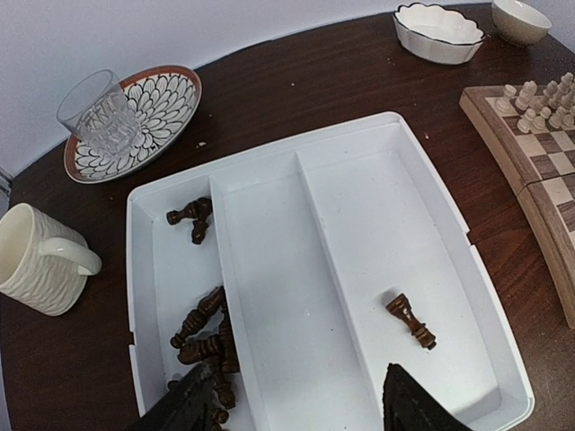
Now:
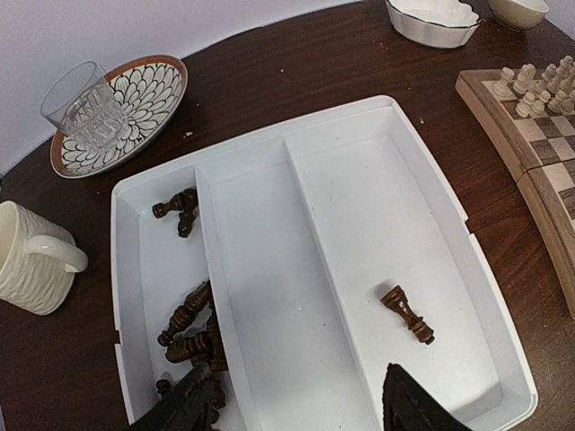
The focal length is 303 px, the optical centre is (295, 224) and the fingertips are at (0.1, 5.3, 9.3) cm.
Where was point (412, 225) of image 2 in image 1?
[416, 237]
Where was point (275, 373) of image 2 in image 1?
[284, 376]
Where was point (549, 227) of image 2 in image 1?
[547, 239]
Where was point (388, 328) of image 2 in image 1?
[392, 334]
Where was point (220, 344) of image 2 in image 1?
[233, 347]
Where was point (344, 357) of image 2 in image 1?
[350, 361]
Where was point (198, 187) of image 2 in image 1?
[212, 196]
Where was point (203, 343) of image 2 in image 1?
[215, 346]
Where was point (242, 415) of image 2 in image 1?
[252, 415]
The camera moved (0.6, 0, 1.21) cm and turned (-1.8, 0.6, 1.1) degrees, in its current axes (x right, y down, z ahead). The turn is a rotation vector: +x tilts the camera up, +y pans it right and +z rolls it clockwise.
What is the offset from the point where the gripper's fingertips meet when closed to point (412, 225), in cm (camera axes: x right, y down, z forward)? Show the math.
In image 1: (416, 237)
Lens distortion: small
With the camera's turn undone = (416, 237) rotated by (1.8, -0.6, -1.1) degrees = (412, 225)
Disparity in x = 412 - 412 = 0 px, too small to triangulate
Depth ≈ 23.4 cm
Right of the camera ≈ 9.5 cm
Down from the camera ≈ 0.1 cm
From the fingertips = (right, down, depth) - fingertips = (9.5, 0.1, 23.4) - (0.1, 5.3, 9.3) = (9.4, -5.2, 14.1) cm
Between the fingers? no
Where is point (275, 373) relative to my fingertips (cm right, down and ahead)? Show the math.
In image 1: (284, 376)
Lens distortion: too large to triangulate
Depth ≈ 19.9 cm
Right of the camera ≈ -1.5 cm
Down from the camera ≈ 10.7 cm
From the fingertips = (right, down, depth) - fingertips = (-1.5, 10.7, 19.9) - (0.1, 5.3, 9.3) = (-1.6, 5.4, 10.6) cm
Between the fingers? no
